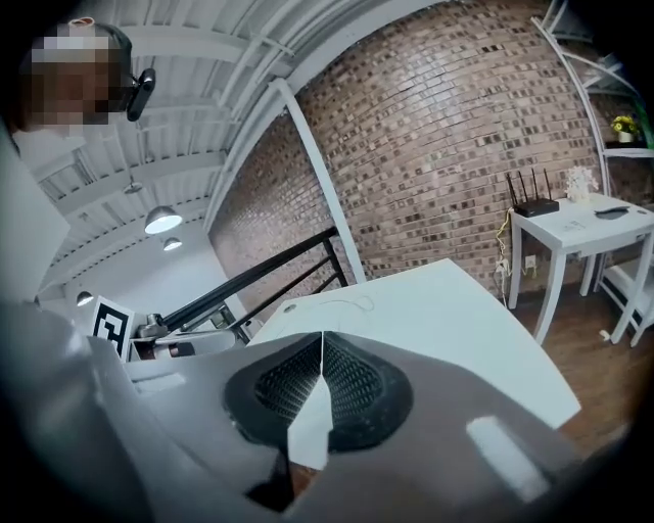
- Work out how far the surface at (308, 284) is from the camera's viewpoint.
- 2.0 meters
- Looking at this photo, is the surface at (271, 120) farther from the camera than the surface at (225, 226)?
- no
- From the camera's point of view, is the surface at (417, 297) or the surface at (282, 168) farther away?
- the surface at (282, 168)
- What's the distance to the surface at (196, 210) from the camera position?
- 3.1 meters
- Distance of the surface at (414, 317) from the lens?
- 0.3 meters
- distance from the surface at (414, 317) to the surface at (225, 226)?
- 3.8 meters
